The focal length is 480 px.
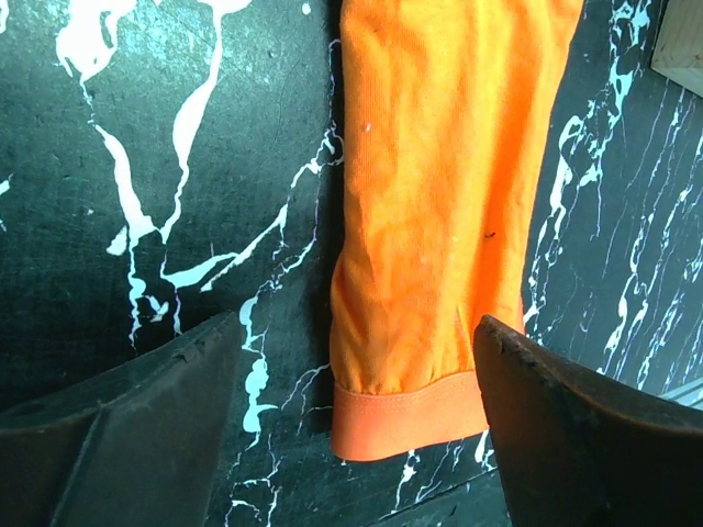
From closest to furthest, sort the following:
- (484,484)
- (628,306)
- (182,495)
(182,495) < (484,484) < (628,306)

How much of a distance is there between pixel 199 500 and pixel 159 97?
10.0 centimetres

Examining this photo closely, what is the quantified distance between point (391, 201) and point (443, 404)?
0.287ft

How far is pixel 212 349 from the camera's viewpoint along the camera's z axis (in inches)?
4.92

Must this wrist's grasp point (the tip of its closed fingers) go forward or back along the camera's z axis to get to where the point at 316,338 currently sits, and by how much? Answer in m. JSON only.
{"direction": "forward", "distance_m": 0.027}

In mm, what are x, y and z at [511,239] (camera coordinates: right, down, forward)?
(64, -9, 187)

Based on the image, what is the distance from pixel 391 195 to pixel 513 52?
0.07 meters

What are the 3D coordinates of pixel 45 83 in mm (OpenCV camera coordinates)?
(-67, -39, 105)

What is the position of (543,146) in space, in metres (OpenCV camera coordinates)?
(0.077, -0.047, 0.188)

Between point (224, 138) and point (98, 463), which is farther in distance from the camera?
point (224, 138)

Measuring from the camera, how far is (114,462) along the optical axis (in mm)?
76

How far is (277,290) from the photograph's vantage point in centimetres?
15.9

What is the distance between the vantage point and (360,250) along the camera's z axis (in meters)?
0.15

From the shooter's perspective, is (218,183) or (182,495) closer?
(182,495)

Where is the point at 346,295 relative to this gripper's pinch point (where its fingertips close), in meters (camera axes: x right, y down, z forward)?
(-0.003, -0.008, 0.012)

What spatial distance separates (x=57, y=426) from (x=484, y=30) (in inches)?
6.15

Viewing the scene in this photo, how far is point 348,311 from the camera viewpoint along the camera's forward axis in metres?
0.16

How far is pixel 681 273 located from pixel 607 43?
281 millimetres

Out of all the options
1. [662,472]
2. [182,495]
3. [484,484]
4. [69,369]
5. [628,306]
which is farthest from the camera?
[628,306]

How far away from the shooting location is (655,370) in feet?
1.53

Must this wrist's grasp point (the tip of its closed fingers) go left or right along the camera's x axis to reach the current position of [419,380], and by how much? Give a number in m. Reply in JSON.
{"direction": "right", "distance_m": 0.024}

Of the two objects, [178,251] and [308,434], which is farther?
[308,434]

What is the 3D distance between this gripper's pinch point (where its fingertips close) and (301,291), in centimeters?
2.6

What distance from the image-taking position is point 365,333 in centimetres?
16.1

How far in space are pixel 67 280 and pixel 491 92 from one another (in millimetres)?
141

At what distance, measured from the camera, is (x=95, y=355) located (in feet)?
0.42

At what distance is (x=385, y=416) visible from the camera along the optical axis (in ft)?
0.58
